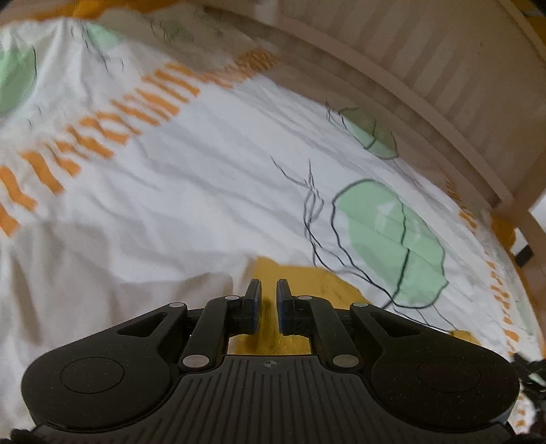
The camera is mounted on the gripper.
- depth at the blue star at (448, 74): No blue star in this image
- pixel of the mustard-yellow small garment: (307, 283)
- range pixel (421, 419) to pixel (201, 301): 6 inches
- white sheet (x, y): (177, 191)
